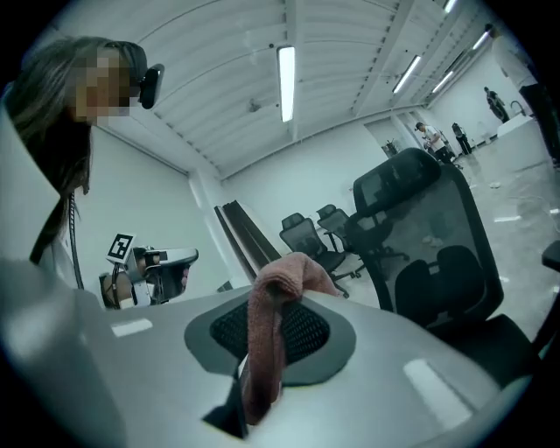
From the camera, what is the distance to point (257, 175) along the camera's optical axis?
9.871 feet

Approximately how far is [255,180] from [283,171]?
0.711 metres

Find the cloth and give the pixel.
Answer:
(273,325)

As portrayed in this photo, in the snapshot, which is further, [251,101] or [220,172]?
[220,172]

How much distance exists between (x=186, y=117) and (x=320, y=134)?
301.1 cm

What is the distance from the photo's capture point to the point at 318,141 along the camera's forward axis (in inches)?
116.91

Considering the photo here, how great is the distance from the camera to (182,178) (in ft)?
6.038

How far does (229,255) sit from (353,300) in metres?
1.692

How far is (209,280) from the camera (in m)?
1.329

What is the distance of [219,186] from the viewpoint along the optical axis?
2.709 m

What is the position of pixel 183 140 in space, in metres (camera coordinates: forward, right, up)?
(1.663, -1.489, 1.293)

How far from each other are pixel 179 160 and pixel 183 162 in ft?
0.258

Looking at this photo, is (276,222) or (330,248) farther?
(276,222)

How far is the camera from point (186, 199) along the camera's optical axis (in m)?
1.722

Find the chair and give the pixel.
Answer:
(430, 255)

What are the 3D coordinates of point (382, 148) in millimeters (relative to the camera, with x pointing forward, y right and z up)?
(2809, 2945, 2023)

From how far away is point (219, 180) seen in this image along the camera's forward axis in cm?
288.1

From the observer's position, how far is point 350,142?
9.482ft

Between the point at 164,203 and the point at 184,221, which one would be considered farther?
the point at 184,221
